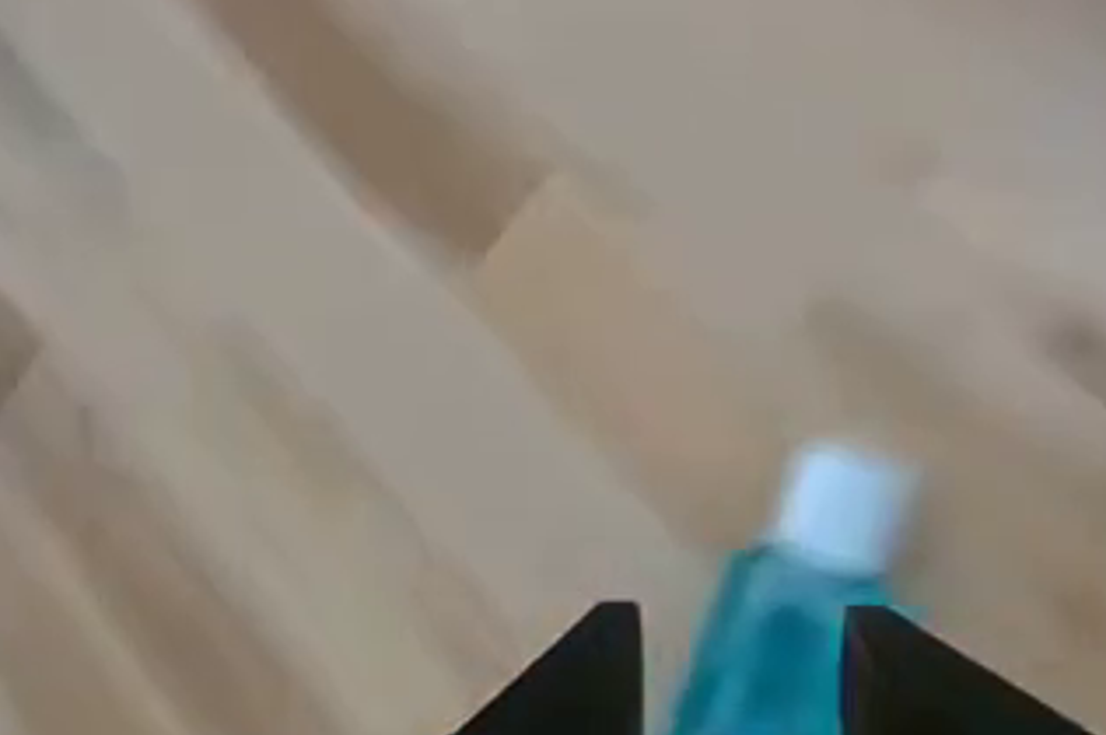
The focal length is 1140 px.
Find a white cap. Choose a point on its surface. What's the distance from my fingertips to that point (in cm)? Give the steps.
Where the fingertips would meet: at (743, 651), depth ≈ 10.9 cm
White cap: at (848, 491), depth ≈ 20.2 cm
Ahead = object depth - fingertip depth = 20.2 - 10.9 = 9.3 cm
Right of the fingertips ≈ 2.8 cm
Down from the fingertips ≈ -1.2 cm
Straight-line distance = √(ahead² + right² + down²) = √(9.3² + 2.8² + (-1.2)²) = 9.8 cm
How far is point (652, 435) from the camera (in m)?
0.235
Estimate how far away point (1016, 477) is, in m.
0.209
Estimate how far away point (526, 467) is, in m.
0.247
